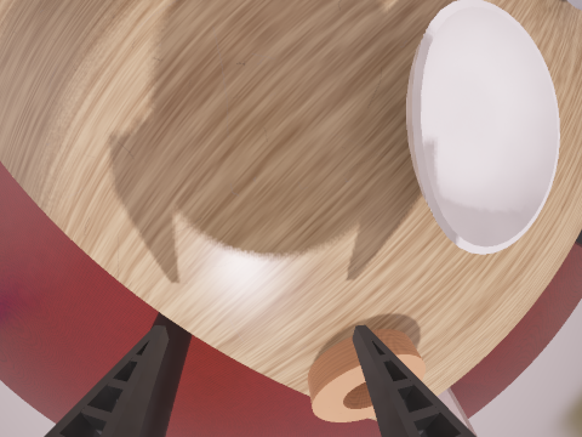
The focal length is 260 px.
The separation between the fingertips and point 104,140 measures 9 cm.
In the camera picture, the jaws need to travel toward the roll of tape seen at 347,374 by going down.
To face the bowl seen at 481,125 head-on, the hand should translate 9 cm right and 8 cm up.
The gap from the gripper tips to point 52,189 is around 11 cm.
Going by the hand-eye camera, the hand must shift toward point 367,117 up.
